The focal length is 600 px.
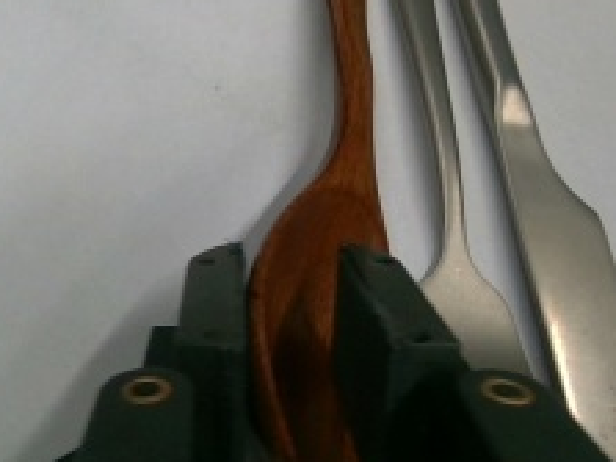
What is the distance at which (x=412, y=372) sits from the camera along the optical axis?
0.074 metres

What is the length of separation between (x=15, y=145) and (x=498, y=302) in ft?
0.359

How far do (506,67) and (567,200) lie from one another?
4.0cm

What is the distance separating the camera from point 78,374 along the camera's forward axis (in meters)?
0.106

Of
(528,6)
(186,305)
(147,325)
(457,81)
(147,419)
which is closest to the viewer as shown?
(147,419)

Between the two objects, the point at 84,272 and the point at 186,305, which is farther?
the point at 84,272

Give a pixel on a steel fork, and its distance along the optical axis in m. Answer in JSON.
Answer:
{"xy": [451, 208], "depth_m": 0.139}

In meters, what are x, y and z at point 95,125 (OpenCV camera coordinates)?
(-0.049, -0.024, 0.133)

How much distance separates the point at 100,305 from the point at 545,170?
0.345 feet

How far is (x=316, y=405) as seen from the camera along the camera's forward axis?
0.305 feet

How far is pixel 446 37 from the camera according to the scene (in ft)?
0.553

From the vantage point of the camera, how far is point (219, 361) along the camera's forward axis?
0.237 feet

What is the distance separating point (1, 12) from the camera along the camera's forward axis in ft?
0.473

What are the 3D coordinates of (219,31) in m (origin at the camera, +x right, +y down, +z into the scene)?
(-0.023, -0.051, 0.155)

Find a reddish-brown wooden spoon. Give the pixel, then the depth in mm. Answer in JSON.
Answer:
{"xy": [316, 341], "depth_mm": 98}

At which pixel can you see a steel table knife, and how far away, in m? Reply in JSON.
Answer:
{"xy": [551, 244], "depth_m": 0.137}

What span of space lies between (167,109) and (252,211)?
33 millimetres

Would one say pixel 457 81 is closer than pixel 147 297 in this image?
No

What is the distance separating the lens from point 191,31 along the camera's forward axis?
6.03 inches

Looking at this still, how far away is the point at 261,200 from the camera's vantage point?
0.133m
